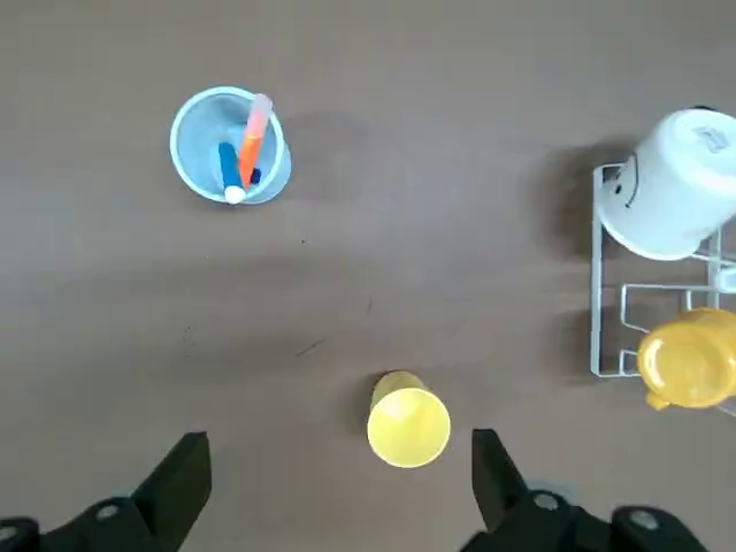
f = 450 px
* **distance camera to the yellow cup at (409, 427):** 42.4 cm
* **camera range to pixel (581, 179):** 46.4 cm
* **spatial distance the yellow cup at (409, 427) to pixel (248, 245):** 24.1 cm
* **pixel (248, 245) depth (from camera):** 45.6 cm
* **pixel (29, 114) z distance from camera:** 43.1 cm
* **distance camera to pixel (403, 449):** 41.4 cm
* **pixel (46, 491) depth:** 47.6 cm
